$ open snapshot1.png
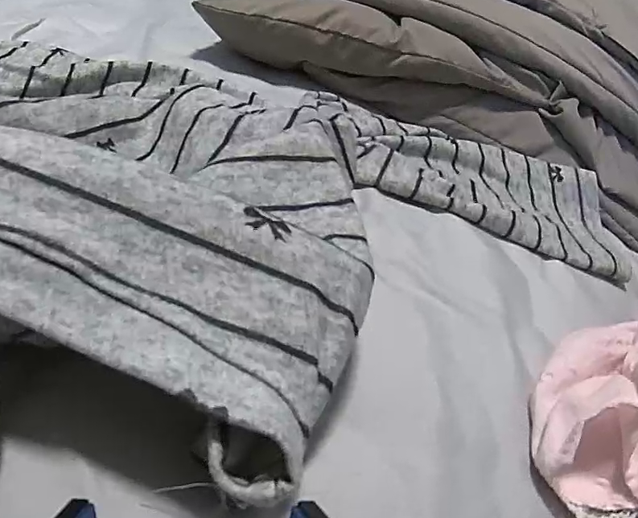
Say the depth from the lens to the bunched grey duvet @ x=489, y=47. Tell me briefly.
Approximately 551 mm.

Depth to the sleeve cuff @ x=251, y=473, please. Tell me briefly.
Roughly 171 mm from the viewpoint.

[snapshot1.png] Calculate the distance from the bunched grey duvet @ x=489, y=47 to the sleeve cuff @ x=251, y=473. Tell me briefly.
Roughly 506 mm in a straight line.

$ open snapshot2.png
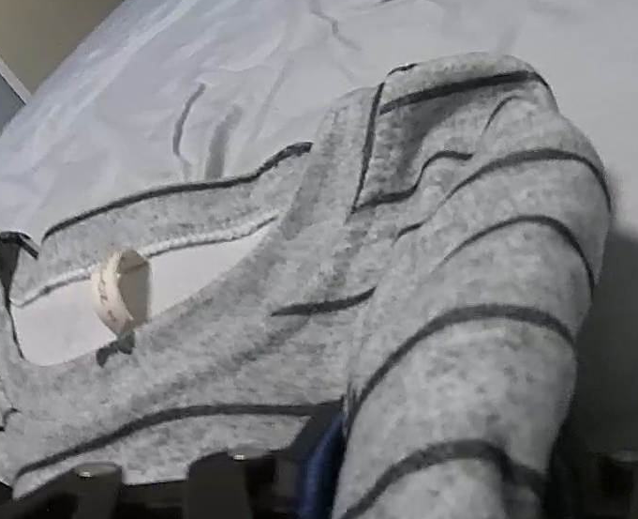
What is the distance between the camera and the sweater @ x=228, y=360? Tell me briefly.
177 mm or so.

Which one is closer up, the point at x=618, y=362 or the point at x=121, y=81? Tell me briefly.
Going with the point at x=618, y=362.

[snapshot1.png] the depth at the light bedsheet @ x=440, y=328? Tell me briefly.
About 316 mm from the camera.

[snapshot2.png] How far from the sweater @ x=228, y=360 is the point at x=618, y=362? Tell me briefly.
96 mm

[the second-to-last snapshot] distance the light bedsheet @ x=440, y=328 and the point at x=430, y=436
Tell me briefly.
Straight line: 78 mm.

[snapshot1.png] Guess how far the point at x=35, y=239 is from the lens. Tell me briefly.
Roughly 168 mm from the viewpoint.

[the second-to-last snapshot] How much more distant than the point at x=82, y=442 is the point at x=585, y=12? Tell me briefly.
by 383 mm

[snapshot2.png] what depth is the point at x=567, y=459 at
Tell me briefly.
Around 95 mm.

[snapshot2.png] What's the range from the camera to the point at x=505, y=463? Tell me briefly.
Roughly 86 mm.

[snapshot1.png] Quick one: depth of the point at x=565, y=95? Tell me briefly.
559 mm or so.

